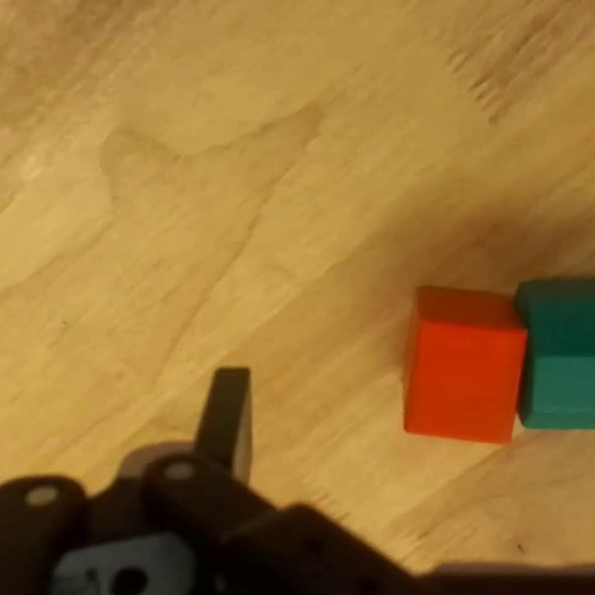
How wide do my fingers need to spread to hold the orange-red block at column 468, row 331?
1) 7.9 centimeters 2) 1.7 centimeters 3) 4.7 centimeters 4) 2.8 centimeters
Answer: 4
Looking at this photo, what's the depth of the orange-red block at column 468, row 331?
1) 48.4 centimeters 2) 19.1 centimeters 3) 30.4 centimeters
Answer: 2
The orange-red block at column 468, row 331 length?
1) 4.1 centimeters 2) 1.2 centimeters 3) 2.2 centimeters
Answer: 1
